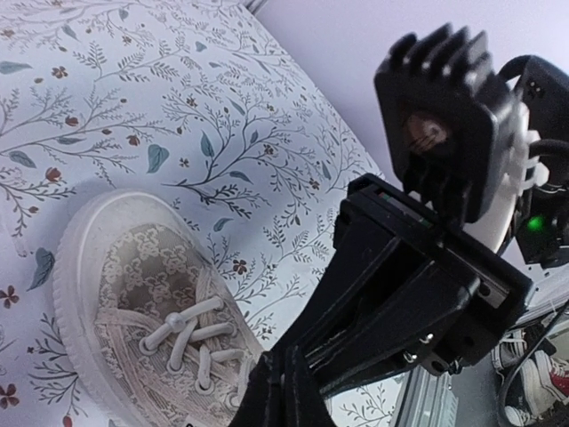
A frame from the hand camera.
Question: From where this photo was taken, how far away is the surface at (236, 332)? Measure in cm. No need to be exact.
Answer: roughly 15cm

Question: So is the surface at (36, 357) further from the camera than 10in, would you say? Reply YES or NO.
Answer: NO

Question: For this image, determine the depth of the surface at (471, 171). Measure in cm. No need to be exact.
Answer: roughly 6cm

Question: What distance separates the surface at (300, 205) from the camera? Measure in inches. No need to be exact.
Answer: roughly 13in

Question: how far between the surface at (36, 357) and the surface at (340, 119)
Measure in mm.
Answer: roughly 590mm

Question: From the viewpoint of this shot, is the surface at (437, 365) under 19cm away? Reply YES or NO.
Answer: YES

